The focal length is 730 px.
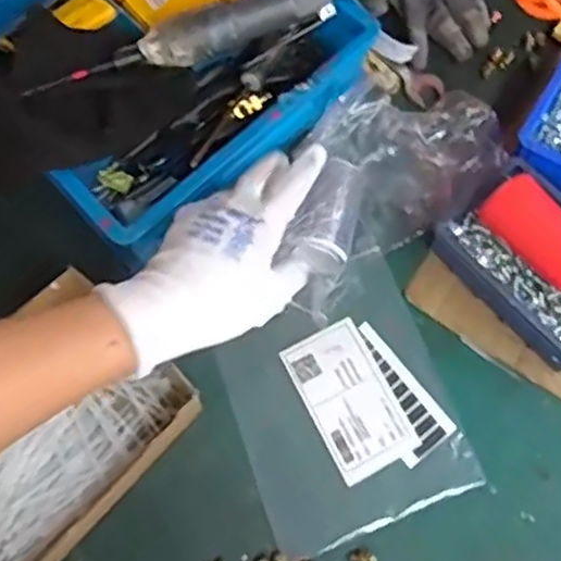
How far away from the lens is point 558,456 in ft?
1.782

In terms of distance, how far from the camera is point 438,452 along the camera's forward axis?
54.2 centimetres

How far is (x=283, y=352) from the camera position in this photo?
566mm

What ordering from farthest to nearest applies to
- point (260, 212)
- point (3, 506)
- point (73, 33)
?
point (73, 33), point (3, 506), point (260, 212)

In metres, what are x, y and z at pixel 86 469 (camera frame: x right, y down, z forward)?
(-0.134, 0.128, 0.528)

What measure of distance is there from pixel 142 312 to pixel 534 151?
1.090 feet

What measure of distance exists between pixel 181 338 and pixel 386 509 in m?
0.208

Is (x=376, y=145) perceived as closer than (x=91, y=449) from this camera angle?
No

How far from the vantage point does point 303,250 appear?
547 millimetres

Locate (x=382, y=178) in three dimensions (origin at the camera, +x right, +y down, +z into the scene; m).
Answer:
(0.085, -0.086, 0.605)

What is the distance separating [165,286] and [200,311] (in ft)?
0.085

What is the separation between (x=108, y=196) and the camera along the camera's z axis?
60.7 centimetres

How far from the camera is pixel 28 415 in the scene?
38.7 centimetres

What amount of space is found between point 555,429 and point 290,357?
0.654 ft

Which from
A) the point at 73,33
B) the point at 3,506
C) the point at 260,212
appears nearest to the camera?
the point at 260,212

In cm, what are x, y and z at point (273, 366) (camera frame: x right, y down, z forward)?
(-0.5, 6.3, 56.2)

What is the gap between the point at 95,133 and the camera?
1.717ft

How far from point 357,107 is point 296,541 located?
1.133 ft

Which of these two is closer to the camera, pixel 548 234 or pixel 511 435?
pixel 511 435

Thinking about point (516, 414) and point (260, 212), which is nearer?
point (260, 212)

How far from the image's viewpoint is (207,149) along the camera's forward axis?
0.547 metres

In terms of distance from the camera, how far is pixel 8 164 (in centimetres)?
54.4

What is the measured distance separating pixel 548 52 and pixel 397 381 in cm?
33.8
